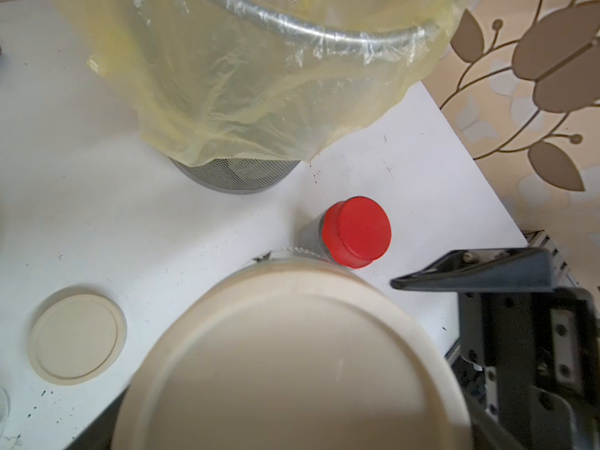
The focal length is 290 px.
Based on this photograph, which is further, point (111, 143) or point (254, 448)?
point (111, 143)

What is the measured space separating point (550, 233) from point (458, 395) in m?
0.71

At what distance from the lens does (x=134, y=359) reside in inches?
12.27

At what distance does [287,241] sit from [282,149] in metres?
0.20

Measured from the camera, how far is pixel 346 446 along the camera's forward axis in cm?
7.3

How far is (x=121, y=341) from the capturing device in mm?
302

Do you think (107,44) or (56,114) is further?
(56,114)

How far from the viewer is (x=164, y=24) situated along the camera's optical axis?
0.451 ft

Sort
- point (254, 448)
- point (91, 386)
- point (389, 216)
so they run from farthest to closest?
point (389, 216) → point (91, 386) → point (254, 448)

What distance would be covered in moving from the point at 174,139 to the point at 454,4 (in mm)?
202

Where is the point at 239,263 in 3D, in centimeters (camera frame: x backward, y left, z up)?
(-37.3, 7.8, -4.6)

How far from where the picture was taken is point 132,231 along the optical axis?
1.112 feet

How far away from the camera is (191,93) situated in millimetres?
165

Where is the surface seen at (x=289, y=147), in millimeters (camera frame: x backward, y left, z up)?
(-215, 8, 54)

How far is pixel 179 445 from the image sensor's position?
0.07 metres

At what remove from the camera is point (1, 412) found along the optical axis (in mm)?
269

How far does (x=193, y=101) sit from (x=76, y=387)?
301mm

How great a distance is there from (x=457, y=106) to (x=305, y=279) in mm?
701

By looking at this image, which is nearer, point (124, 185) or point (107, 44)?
point (107, 44)

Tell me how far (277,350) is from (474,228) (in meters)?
0.57

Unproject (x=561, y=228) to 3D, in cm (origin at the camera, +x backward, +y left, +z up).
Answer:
(-58.6, -51.5, -0.5)

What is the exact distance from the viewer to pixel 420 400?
7.3 centimetres

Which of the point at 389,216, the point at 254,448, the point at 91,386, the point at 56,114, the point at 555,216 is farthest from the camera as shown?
the point at 555,216
